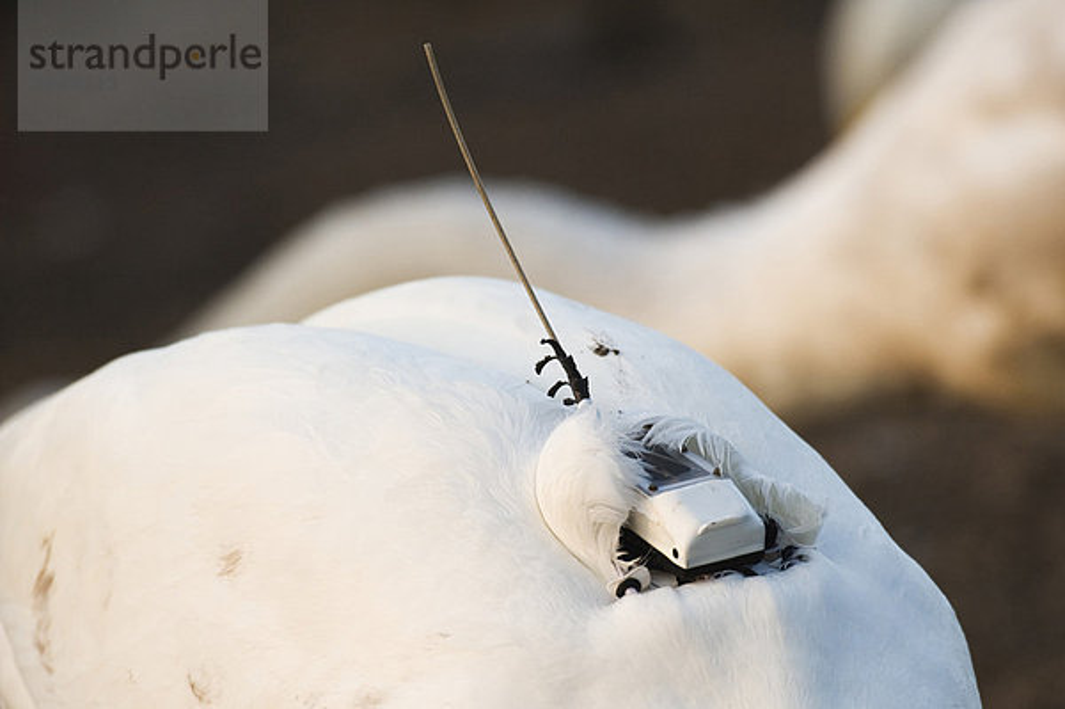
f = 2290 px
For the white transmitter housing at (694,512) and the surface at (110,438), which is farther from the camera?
the surface at (110,438)

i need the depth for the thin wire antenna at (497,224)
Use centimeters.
roughly 87.6 cm

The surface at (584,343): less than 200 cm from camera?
yes

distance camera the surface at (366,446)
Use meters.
roughly 0.849 m

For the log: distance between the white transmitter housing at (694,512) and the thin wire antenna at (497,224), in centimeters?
roughly 15.8 cm

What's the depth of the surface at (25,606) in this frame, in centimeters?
roughly 93.5 cm

